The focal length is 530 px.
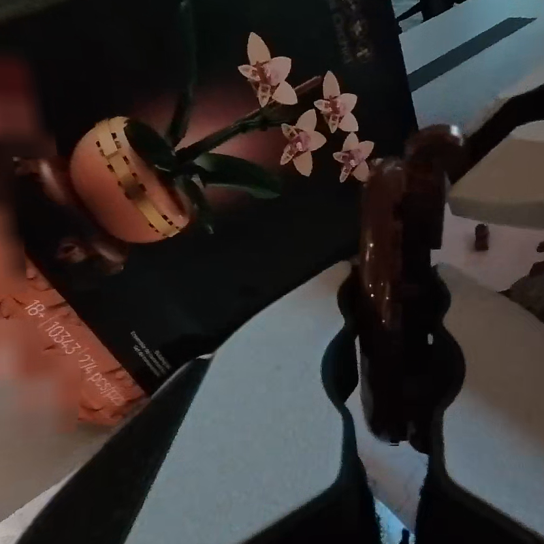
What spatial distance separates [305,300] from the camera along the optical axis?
11.2 centimetres

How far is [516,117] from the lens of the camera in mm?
110

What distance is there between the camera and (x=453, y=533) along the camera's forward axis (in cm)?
6.6

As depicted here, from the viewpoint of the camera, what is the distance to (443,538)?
0.232 ft
